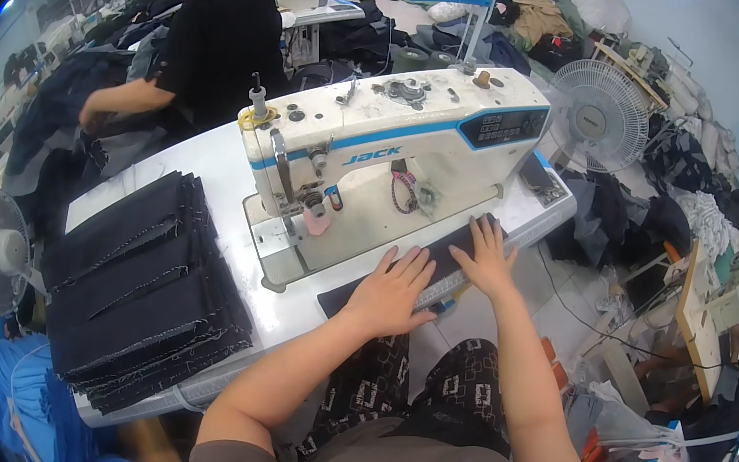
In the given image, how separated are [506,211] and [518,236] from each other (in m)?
0.059

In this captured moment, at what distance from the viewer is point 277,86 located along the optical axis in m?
0.849

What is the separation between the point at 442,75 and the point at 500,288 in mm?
323

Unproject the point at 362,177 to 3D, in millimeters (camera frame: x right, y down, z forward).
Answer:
(-12, -97, 525)

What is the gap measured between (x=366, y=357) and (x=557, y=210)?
0.511 metres

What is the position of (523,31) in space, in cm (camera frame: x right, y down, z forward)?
(147.4, -196.9, 202.4)

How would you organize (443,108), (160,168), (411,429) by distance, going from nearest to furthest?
(443,108) → (411,429) → (160,168)

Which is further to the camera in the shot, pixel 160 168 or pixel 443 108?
pixel 160 168

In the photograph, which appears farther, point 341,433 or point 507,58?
point 507,58

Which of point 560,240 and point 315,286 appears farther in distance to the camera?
point 560,240

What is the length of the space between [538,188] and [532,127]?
21.2cm

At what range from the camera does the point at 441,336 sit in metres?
1.038

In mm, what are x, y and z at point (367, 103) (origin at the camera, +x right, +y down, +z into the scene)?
(-3, -144, 303)

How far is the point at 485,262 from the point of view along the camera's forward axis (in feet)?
1.445

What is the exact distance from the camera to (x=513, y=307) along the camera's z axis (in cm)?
37.2

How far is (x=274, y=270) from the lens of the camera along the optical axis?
42.5 centimetres

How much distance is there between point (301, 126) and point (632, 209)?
1602 millimetres

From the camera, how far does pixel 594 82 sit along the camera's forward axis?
64.2 cm

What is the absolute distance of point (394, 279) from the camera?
16.50 inches

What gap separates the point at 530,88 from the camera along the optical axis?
38.3 cm

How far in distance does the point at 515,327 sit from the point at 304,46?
1542 millimetres

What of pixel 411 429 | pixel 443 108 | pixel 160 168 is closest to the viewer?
pixel 443 108

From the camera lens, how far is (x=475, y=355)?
57.9cm
